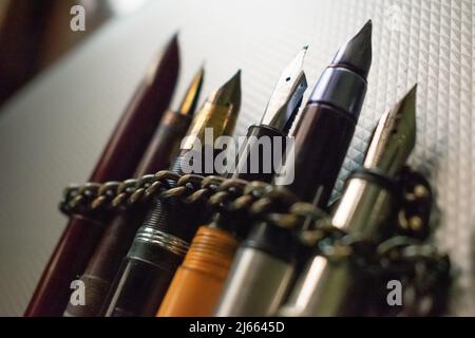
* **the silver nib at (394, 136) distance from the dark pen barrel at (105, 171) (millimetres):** 88
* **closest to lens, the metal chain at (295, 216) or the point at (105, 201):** metal chain at (295, 216)
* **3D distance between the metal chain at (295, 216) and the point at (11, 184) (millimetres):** 177
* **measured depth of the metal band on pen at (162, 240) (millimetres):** 193
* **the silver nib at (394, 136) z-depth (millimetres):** 185
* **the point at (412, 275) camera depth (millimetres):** 171
